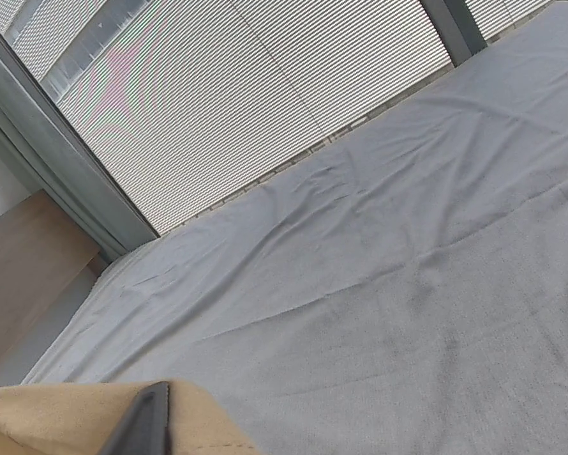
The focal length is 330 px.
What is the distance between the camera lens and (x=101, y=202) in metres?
1.181

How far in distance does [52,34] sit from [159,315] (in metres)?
1.212

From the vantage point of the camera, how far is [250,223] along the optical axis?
34.34 inches

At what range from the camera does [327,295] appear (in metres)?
0.487

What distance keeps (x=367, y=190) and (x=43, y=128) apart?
1.176 m

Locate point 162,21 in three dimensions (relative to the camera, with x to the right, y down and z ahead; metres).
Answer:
(-0.386, -0.736, 0.991)

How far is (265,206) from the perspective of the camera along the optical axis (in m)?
0.905

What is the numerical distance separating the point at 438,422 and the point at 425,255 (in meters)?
0.220

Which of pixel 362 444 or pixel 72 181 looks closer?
pixel 362 444

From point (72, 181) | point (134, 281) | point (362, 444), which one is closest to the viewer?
point (362, 444)

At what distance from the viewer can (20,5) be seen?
90.8 cm

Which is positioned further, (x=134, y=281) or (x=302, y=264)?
(x=134, y=281)

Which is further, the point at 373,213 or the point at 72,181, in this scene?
the point at 72,181

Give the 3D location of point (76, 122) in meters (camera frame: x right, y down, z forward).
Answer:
(-0.854, -0.456, 1.168)

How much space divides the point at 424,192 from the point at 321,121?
27.01 inches

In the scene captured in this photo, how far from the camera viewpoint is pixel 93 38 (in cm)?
100.4

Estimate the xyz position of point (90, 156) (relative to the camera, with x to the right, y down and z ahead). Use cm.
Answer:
(-80.8, -31.0, 122.3)

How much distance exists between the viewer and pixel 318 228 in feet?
2.152

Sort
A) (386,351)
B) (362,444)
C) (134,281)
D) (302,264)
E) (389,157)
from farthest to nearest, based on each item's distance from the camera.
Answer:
(134,281)
(389,157)
(302,264)
(386,351)
(362,444)

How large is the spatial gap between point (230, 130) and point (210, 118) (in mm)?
86

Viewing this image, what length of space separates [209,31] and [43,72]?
0.760m

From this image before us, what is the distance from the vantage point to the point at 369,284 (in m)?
0.460

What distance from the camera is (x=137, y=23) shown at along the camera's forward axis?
0.990m
